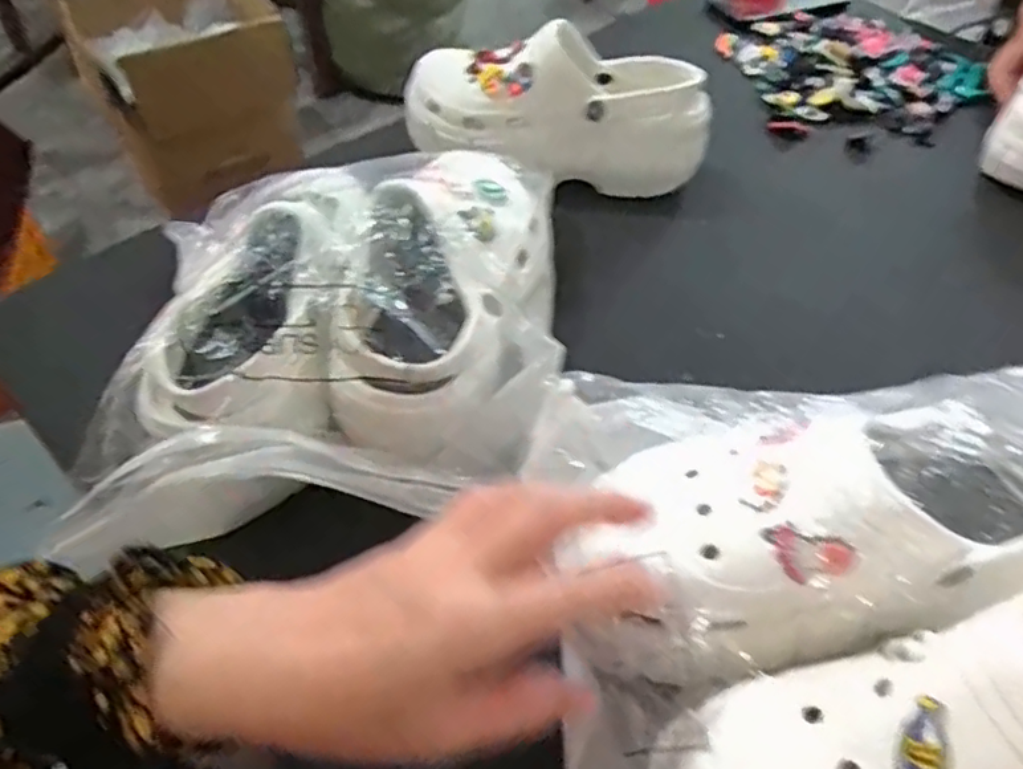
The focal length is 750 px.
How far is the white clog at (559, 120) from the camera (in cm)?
61.0
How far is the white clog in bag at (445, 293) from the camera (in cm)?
45.9
